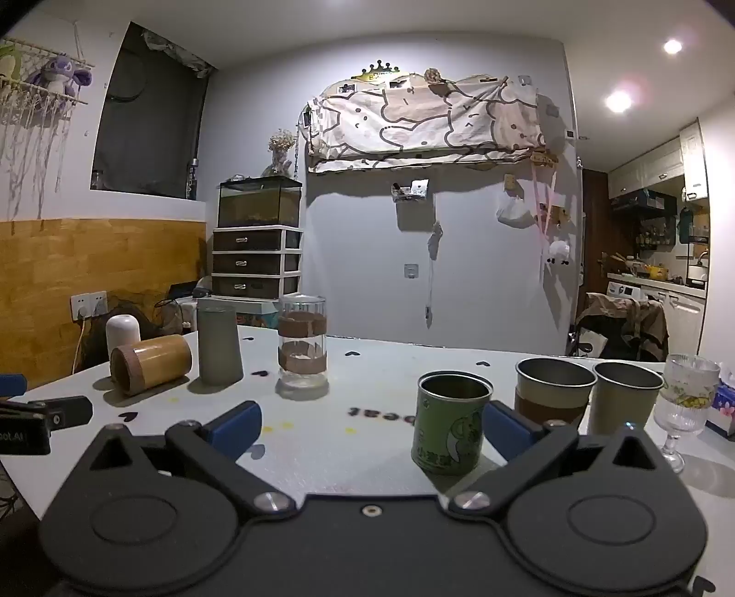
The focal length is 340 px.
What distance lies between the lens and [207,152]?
1.417 meters

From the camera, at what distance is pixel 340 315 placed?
4.586ft

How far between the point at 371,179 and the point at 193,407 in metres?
1.115

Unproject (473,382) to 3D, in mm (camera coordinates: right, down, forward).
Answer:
(98, 62, 330)

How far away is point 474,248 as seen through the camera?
1.219 meters

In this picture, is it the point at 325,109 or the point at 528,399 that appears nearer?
the point at 528,399

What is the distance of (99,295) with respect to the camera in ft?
3.034

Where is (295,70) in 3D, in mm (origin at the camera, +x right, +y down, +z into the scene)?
(-367, -1152, 1245)

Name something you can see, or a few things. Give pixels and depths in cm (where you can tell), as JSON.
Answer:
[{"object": "green tin", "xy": [453, 420], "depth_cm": 28.2}, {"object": "stemmed glass", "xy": [685, 404]}]

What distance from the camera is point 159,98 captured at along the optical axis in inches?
42.64

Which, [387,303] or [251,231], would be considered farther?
[387,303]

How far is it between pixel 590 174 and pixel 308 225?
295.3 cm

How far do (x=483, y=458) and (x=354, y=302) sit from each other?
43.01 inches

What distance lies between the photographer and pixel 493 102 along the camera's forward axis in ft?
3.491

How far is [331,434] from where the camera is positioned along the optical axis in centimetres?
36.2

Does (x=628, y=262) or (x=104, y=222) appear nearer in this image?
(x=104, y=222)

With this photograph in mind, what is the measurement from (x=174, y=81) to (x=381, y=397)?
1721 mm

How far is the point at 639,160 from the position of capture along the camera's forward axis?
1.937 m
